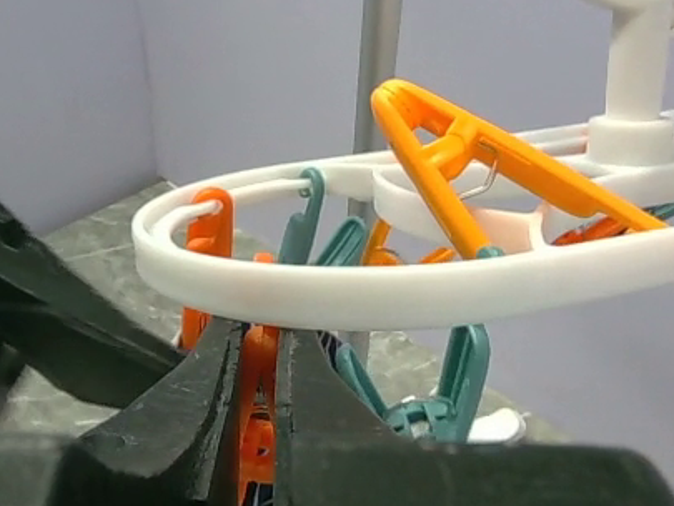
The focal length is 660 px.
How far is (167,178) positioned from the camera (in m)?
1.01

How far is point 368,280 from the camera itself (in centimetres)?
12.0

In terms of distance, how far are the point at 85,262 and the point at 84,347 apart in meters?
0.73

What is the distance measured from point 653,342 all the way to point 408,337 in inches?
10.53

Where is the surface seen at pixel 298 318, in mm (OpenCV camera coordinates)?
(-7, 12, 124)

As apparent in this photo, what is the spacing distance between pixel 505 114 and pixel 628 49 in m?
0.39

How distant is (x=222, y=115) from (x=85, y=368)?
715 mm

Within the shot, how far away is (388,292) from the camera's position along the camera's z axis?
12.0cm

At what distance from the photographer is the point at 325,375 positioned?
101 mm

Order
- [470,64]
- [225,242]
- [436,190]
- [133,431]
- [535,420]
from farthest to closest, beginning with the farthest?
[535,420] → [470,64] → [225,242] → [436,190] → [133,431]

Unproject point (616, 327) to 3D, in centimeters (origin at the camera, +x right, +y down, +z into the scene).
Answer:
(24.3, 6.5, 59.0)

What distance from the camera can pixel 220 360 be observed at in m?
0.11

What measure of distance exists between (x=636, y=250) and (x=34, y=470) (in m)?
0.13

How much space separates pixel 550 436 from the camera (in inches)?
26.34

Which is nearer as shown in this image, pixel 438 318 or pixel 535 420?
pixel 438 318

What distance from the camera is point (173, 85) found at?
0.89m

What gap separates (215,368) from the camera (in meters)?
0.10

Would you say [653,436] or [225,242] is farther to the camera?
[653,436]

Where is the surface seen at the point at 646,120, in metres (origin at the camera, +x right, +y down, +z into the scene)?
(0.089, -0.038, 0.194)

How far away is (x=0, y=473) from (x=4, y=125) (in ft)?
2.91

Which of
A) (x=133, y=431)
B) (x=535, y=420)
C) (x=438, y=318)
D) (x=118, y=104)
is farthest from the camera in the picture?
(x=118, y=104)

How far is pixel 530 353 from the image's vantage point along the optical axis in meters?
0.67
